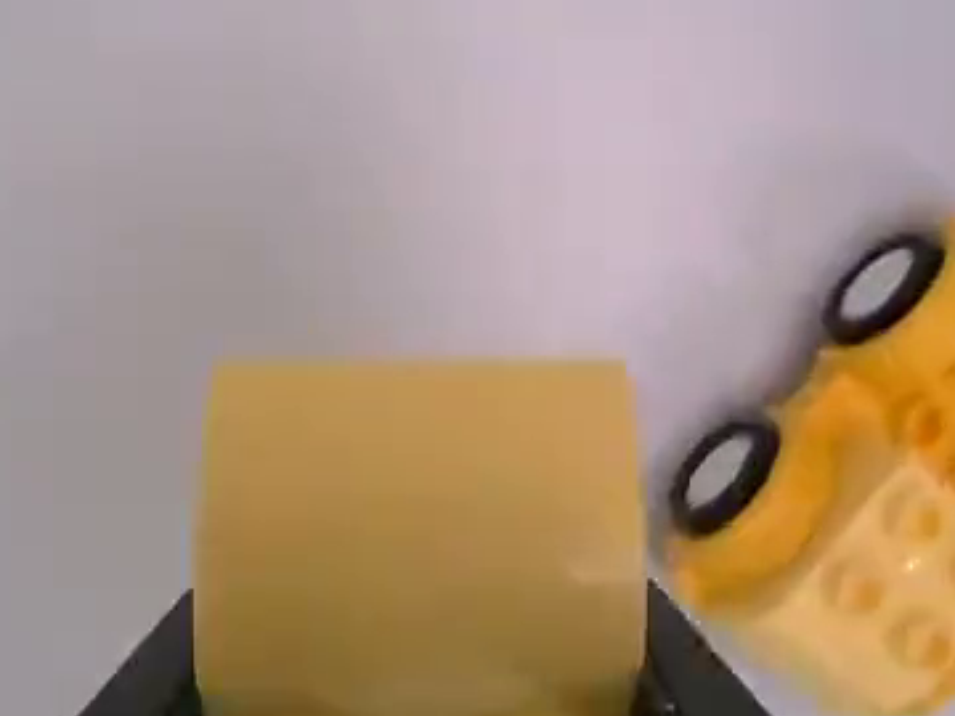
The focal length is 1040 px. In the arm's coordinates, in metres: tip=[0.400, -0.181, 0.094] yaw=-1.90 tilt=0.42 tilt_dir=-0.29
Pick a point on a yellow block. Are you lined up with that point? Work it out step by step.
Yellow block: at (420, 529)
Spot straight below the gripper: (420, 635)
Gap right in the image ≈ 0.001 m
Gap up in the image ≈ 0.016 m
Image right, in the arm's axes = (cos(yaw), sin(yaw)) = (cos(-1.90), sin(-1.90)) = (-0.323, -0.946)
Image up, in the arm's axes = (-sin(yaw), cos(yaw)) = (0.946, -0.323)
Move = gap right · image right + gap up · image up = 0.001 · (-0.323, -0.946) + 0.016 · (0.946, -0.323) = (0.015, -0.006) m
Goal = tip + move = (0.400, -0.181) + (0.015, -0.006) = (0.415, -0.187) m
Length of the move = √(0.015² + (-0.006)²) = 0.016 m
Lined up (within 0.02 m)? 0.016 < 0.02, so yes
